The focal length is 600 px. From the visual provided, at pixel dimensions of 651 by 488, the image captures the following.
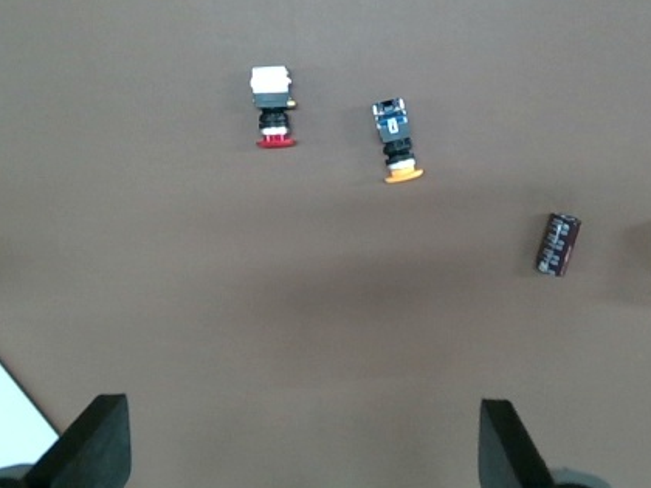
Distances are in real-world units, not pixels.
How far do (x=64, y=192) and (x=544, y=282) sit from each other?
521mm

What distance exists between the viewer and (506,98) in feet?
1.944

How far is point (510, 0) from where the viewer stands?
567mm

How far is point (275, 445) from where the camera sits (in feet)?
2.326

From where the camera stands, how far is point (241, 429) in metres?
0.705

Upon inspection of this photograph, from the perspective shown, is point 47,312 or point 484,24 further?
point 47,312

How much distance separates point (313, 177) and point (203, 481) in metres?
0.382

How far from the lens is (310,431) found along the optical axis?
702mm

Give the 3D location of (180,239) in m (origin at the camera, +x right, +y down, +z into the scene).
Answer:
(-0.154, -0.006, 0.647)

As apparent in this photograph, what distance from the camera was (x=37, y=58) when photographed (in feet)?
1.974

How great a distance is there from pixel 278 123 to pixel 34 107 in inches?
10.03

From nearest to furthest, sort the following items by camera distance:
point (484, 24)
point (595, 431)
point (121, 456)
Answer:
point (121, 456) < point (484, 24) < point (595, 431)

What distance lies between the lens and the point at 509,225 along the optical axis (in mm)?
628

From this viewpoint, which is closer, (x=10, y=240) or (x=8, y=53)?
(x=8, y=53)

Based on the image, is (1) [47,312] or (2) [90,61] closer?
(2) [90,61]

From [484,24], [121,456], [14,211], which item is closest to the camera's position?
[121,456]

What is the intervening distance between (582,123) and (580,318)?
0.214m

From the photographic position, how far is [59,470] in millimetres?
122

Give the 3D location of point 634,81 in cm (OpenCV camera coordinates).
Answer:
(31.4, -16.5, 58.2)

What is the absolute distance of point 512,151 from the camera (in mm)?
607

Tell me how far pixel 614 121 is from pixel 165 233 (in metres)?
0.483

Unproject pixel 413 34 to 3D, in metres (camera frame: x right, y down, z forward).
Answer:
(0.087, -0.209, 0.580)

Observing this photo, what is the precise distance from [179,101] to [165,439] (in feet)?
1.259
